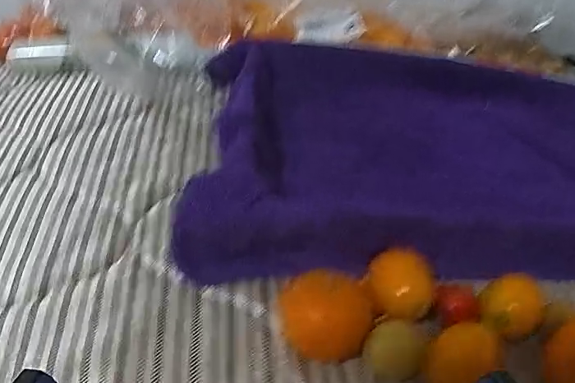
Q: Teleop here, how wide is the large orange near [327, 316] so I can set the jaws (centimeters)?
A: 3.8 cm
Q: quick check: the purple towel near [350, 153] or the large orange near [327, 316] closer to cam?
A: the large orange
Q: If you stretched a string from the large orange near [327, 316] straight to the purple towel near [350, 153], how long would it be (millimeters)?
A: 152 mm
